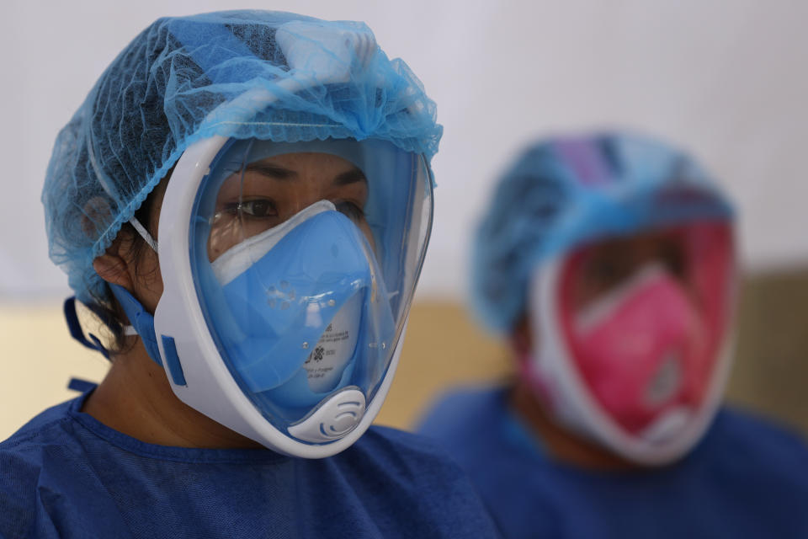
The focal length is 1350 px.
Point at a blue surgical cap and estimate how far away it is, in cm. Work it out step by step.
Pixel: (197, 88)
Opposite edges: (45, 179), (402, 61)
Size in pixels = √((402 - 45)² + (179 - 61)²) = 376 px
Physical size ≈ 24.5 cm
Depth = focal length · physical size / size in pixels = 1350 · 24.5 / 376 = 88.0 cm
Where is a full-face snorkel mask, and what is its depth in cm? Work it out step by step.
Pixel: (287, 268)
Opposite edges: (263, 443), (324, 29)
Size in pixels = √((324 - 263)² + (443 - 29)²) = 418 px
Physical size ≈ 27.0 cm
Depth = focal length · physical size / size in pixels = 1350 · 27.0 / 418 = 87.2 cm
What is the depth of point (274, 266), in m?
0.865
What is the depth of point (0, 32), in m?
1.086
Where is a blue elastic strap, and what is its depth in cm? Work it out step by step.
Pixel: (139, 321)
Opposite edges: (118, 285), (162, 365)
Size in pixels = √((162 - 118)² + (365 - 285)²) = 91 px
Physical size ≈ 6.0 cm
Depth = focal length · physical size / size in pixels = 1350 · 6.0 / 91 = 89.0 cm
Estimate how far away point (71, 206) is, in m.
0.907
